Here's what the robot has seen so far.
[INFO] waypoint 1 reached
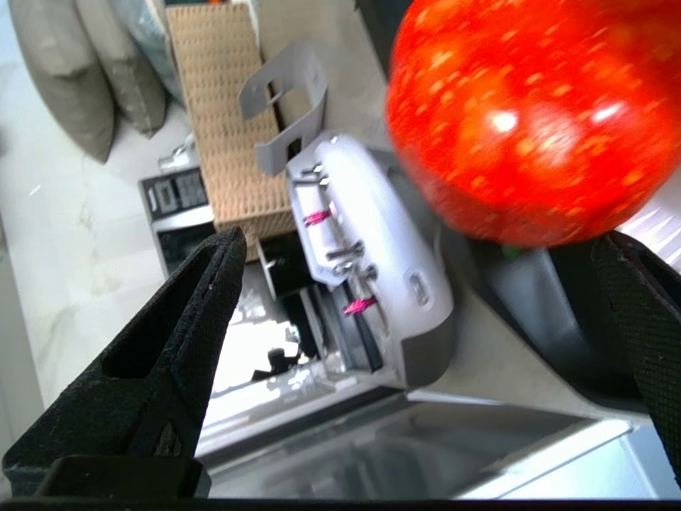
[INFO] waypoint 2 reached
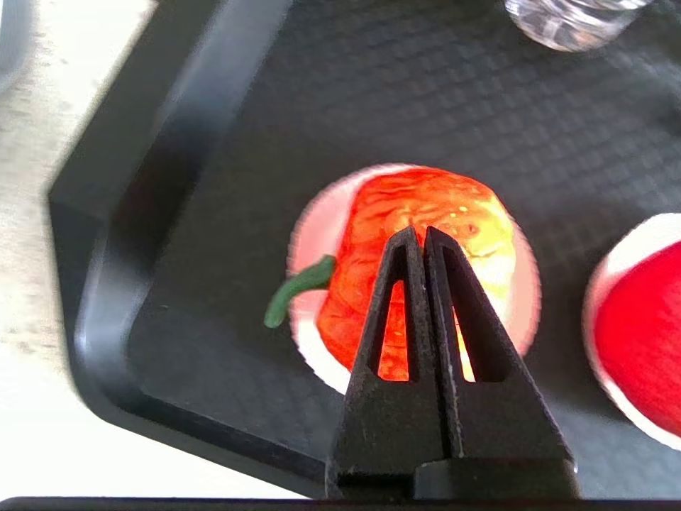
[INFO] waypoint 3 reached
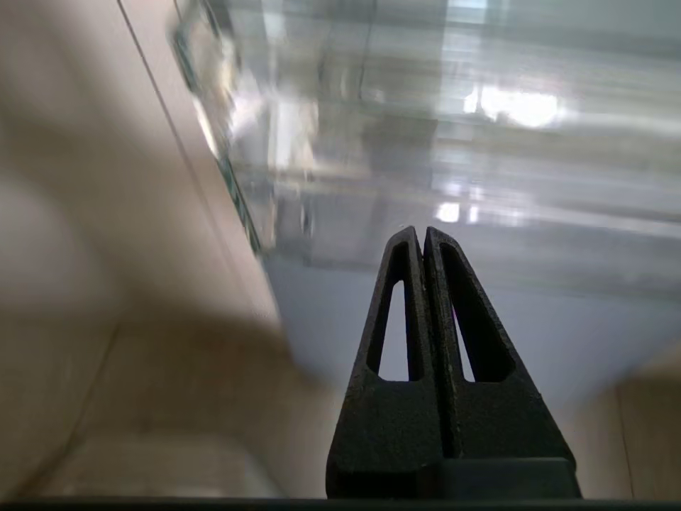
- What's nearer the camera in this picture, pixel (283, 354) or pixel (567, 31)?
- pixel (567, 31)
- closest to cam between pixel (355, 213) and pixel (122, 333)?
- pixel (355, 213)
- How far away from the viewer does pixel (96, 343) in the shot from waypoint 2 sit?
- 19.4cm
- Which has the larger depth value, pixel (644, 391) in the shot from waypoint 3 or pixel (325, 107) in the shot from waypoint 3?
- pixel (644, 391) in the shot from waypoint 3
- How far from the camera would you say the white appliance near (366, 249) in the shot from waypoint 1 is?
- 30.0cm
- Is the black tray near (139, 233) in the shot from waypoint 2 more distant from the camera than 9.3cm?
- yes
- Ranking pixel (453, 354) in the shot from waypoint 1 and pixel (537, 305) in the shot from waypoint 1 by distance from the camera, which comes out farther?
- pixel (453, 354) in the shot from waypoint 1
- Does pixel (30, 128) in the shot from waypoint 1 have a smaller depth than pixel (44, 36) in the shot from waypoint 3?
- no
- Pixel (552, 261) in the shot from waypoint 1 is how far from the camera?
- 20.2cm
